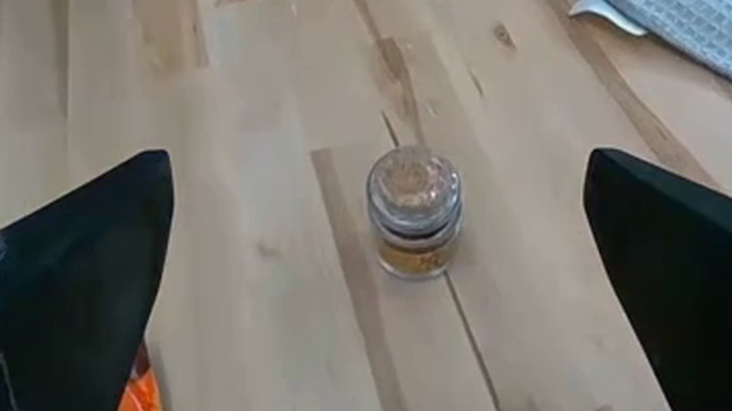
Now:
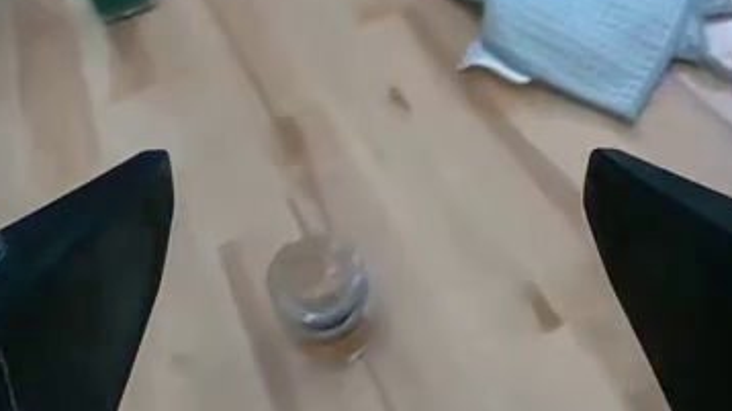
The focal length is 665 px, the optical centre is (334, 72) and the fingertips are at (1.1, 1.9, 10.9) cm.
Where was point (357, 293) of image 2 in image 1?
[451, 210]
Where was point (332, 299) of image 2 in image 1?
[425, 211]
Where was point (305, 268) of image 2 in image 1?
[404, 175]
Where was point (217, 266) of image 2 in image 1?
[310, 168]
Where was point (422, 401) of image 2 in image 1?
[500, 322]
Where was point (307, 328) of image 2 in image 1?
[397, 235]
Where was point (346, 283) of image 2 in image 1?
[442, 198]
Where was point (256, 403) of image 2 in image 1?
[337, 302]
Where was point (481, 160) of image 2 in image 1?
[584, 106]
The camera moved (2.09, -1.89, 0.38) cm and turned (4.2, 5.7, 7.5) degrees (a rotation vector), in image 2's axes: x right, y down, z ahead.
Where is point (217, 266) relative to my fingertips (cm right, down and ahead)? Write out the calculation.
Match in image 1: (310, 168)
Lens distortion: small
Without the rotation = (310, 168) rotated by (-4.2, -5.7, -7.5) degrees = (259, 226)
Disparity in x = 259 - 217 = 42 px
Pixels from centre = 259 - 334 = -75 px
Depth = (focal length × move right - pixels from centre × move ahead) / disparity = (665 × 2.09 - (-75) × 0.38) / 42 = (1389.85 - (-28.5)) / 42 = 1418.35 / 42 = 33.8 cm
Right of the camera = (x - centre x) × depth / focal length = (217 - 334) × 33.8 / 665 = -5.9 cm
Down from the camera = (y - centre y) × depth / focal length = (266 - 72) × 33.8 / 665 = 9.9 cm
From the fingertips = (right, down, depth) - fingertips = (-5.9, 9.9, 33.8) - (1.1, 1.9, 10.9) = (-7.0, 8.0, 22.9) cm
Between the fingers? no
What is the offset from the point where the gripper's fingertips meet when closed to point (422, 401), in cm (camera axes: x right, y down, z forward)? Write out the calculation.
Match in image 1: (500, 322)
Lens distortion: small
Without the rotation = (500, 322) rotated by (-4.2, -5.7, -7.5) degrees = (470, 353)
Disparity in x = 470 - 422 = 48 px
Pixels from centre = 470 - 334 = 136 px
Depth = (focal length × move right - pixels from centre × move ahead) / disparity = (665 × 2.09 - 136 × 0.38) / 48 = (1389.85 - 51.68) / 48 = 1338.17 / 48 = 27.9 cm
Right of the camera ≈ 3.7 cm
Down from the camera ≈ 14.0 cm
From the fingertips = (right, down, depth) - fingertips = (3.7, 14.0, 27.9) - (1.1, 1.9, 10.9) = (2.6, 12.1, 17.0) cm
Between the fingers? no
